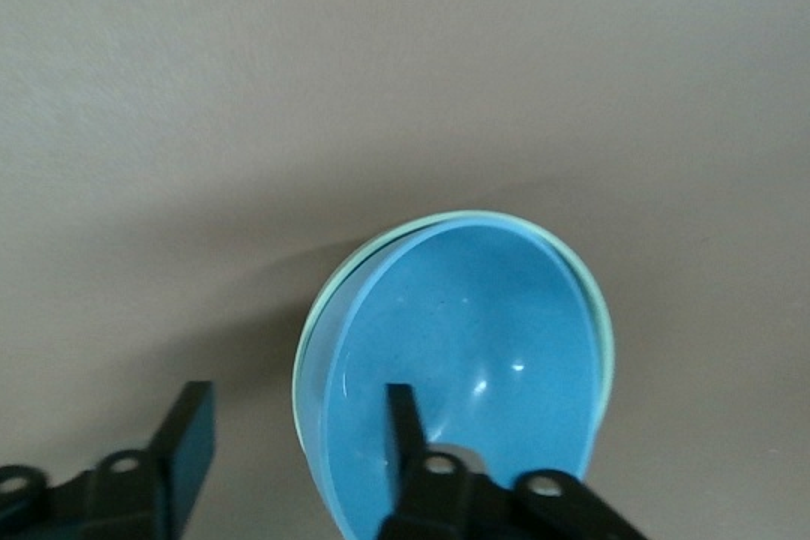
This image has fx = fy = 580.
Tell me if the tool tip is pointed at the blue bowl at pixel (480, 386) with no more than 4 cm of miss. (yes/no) no
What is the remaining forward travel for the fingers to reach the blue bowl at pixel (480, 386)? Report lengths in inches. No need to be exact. about 4 in
